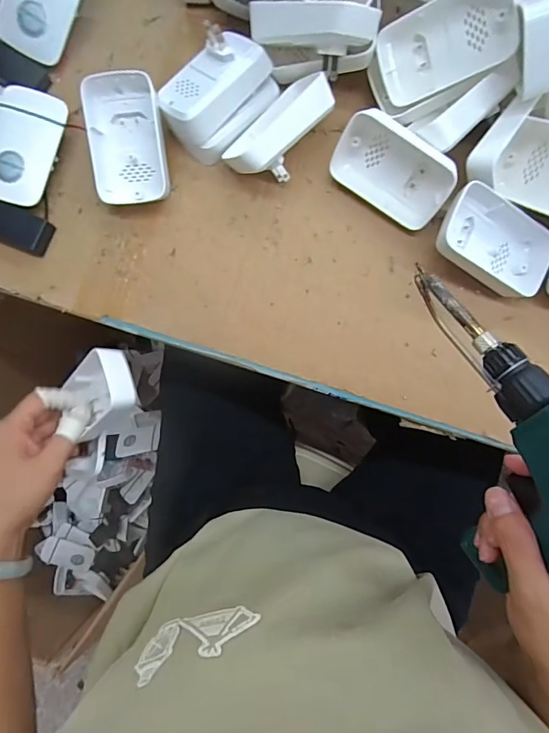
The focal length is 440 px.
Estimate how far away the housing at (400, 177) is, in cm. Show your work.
Opposite edges: (341, 133), (444, 204)
Real span ≈ 10.2 cm
Apparent span = √((444 − 341)² + (204 − 133)²) = 125 px
Distance from the camera = focal length × real span ÷ apparent span = 440 × 10.2 ÷ 125 = 35.9 cm
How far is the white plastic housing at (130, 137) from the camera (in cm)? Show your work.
Opposite edges: (114, 71), (136, 205)
Real span ≈ 11.2 cm
Apparent span = √((136 − 114)² + (205 − 71)²) = 136 px
Distance from the camera = focal length × real span ÷ apparent span = 440 × 11.2 ÷ 136 = 36.2 cm
